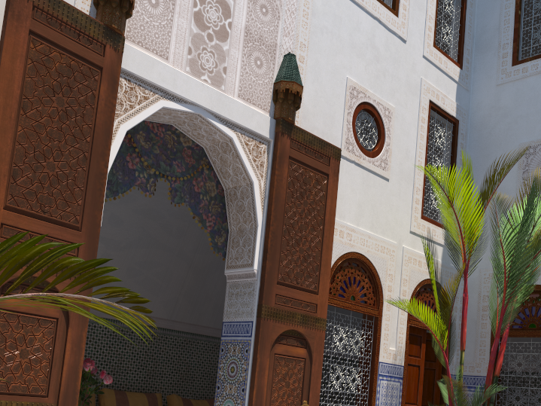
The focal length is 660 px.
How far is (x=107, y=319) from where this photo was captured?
18.7 ft

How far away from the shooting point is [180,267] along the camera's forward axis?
633cm

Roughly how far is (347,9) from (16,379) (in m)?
3.35

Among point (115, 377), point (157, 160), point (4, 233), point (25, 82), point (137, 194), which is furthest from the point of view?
point (137, 194)

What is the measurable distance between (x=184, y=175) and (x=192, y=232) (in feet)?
8.60

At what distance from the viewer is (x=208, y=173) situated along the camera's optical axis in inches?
161

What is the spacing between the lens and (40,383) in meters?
2.77

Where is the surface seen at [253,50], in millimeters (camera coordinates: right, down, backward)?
(-101, -880, -4093)

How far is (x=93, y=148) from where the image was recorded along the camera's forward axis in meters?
3.15

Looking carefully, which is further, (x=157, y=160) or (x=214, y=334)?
(x=214, y=334)

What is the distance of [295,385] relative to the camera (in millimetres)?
3884

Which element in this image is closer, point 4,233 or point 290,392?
point 4,233

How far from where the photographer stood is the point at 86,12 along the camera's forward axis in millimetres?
3322

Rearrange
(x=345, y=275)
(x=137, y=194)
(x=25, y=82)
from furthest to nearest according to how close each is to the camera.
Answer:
1. (x=137, y=194)
2. (x=345, y=275)
3. (x=25, y=82)

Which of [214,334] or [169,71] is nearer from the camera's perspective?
[169,71]

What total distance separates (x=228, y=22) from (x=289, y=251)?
1.34m

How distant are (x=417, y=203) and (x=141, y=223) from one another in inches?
98.7

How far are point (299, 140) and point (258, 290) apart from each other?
980 mm

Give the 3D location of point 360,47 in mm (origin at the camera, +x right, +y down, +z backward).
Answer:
(633, -1069, -4875)

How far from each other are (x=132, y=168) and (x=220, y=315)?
3.18 meters

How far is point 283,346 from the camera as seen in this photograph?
12.6 ft

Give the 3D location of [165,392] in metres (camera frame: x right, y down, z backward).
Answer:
(-0.98, 1.76, -5.99)

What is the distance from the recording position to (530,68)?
18.4ft
